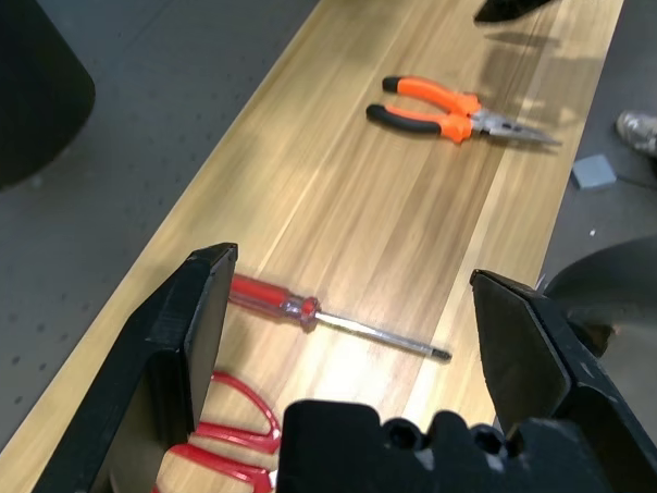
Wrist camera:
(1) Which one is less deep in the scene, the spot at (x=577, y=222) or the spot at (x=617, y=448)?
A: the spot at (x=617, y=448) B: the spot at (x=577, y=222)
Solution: A
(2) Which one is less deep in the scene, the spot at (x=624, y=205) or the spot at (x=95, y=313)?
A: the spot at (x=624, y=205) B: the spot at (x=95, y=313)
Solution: B
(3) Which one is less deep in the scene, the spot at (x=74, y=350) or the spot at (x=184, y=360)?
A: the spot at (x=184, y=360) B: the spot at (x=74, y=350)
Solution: A
